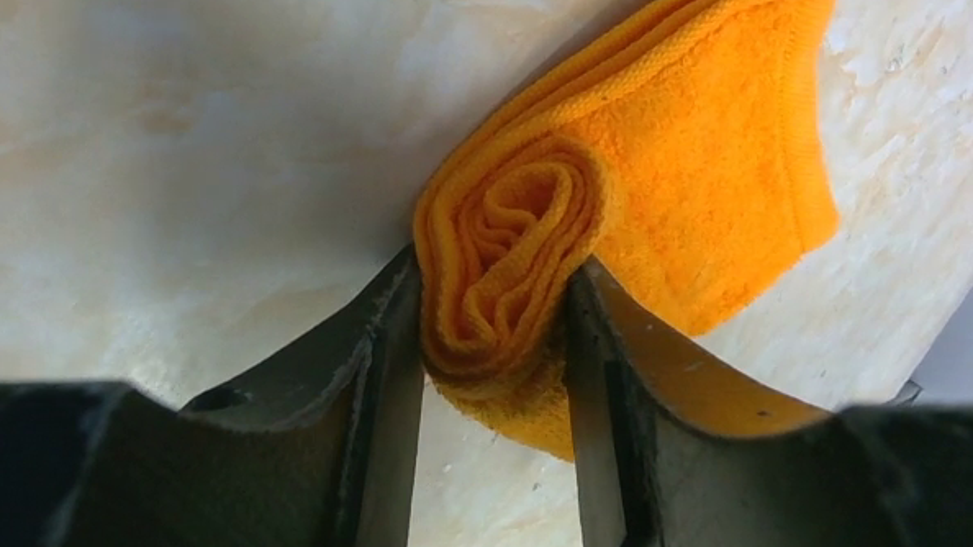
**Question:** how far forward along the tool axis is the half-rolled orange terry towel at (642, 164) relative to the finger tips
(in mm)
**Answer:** 26

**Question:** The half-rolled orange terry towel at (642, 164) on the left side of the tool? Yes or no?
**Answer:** No

